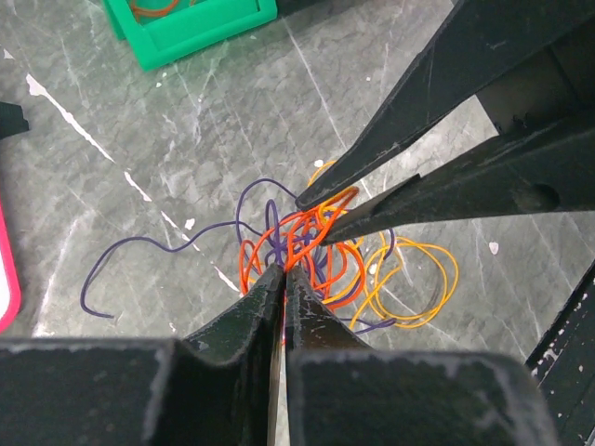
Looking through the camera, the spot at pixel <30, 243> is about 27.8 centimeters away.
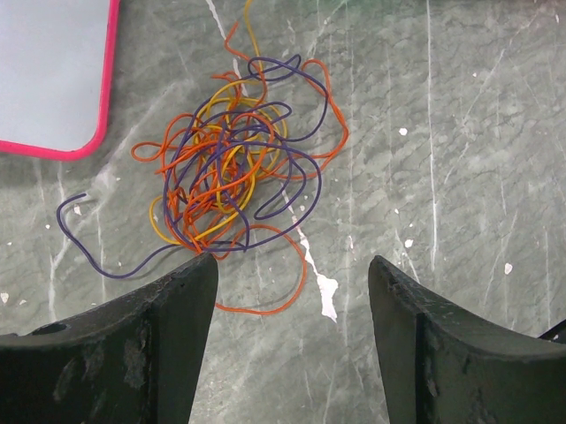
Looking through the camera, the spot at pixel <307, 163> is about 29.8 centimeters away.
